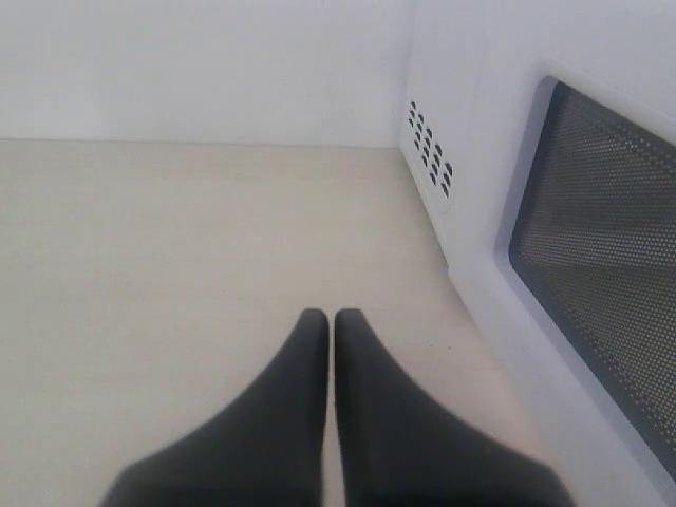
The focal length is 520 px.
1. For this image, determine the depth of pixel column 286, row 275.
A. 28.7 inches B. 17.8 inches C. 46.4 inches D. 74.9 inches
B
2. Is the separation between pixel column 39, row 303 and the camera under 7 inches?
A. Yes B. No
B
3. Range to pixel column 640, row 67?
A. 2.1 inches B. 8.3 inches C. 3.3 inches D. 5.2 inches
B
